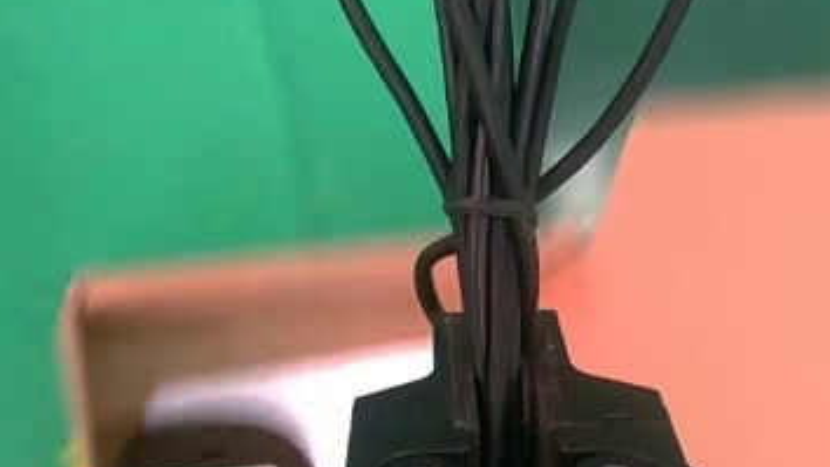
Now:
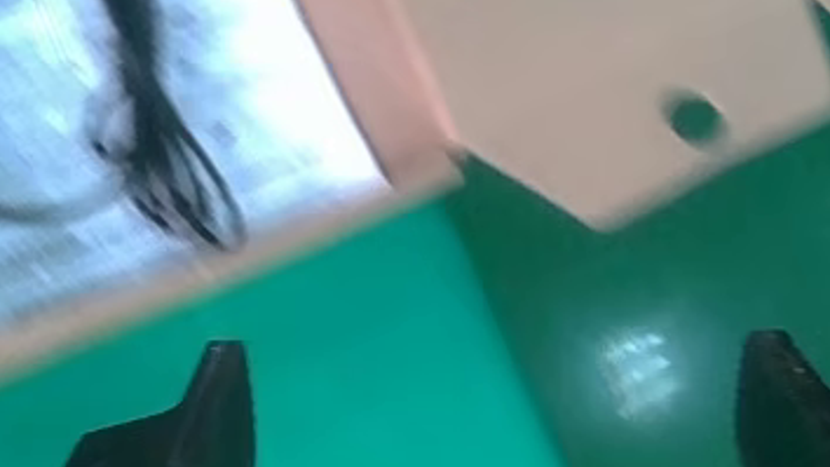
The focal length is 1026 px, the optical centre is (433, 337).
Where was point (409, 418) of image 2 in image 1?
out of view
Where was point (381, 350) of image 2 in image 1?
out of view
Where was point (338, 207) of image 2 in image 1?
out of view
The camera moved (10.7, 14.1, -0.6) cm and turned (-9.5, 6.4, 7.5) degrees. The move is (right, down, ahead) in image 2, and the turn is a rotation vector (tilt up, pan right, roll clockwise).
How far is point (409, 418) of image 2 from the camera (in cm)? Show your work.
Same point in image 1: out of view, so can't triangulate
Estimated depth ≈ 37.8 cm
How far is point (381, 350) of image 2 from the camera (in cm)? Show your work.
Same point in image 1: out of view, so can't triangulate
Estimated depth ≈ 37.9 cm
